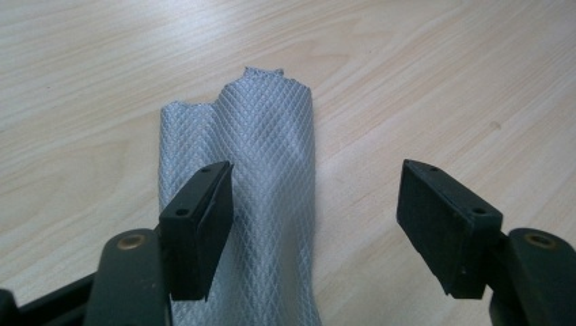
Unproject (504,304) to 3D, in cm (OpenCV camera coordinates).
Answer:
(4.5, 3.0, 6.1)

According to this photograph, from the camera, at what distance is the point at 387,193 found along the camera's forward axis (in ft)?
0.468

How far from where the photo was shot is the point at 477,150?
0.158m

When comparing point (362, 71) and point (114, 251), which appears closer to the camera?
point (114, 251)

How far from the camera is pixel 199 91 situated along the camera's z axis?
16.0 centimetres

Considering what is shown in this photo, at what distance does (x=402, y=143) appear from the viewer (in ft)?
0.513

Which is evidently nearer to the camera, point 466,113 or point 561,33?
point 466,113

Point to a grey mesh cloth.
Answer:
(252,148)

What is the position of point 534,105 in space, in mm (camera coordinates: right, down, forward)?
(149, -35, 177)

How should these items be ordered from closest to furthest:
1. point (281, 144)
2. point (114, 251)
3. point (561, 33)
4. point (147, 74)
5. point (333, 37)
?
1. point (114, 251)
2. point (281, 144)
3. point (147, 74)
4. point (333, 37)
5. point (561, 33)

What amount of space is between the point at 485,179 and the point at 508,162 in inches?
0.78

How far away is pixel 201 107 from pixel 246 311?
0.308 feet

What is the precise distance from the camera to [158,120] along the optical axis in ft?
0.493

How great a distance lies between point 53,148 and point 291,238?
12.0 centimetres

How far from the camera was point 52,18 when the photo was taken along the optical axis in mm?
176

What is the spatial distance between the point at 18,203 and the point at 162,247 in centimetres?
10.7

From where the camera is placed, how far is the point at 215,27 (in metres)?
0.183

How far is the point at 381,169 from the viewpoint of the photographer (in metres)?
0.148
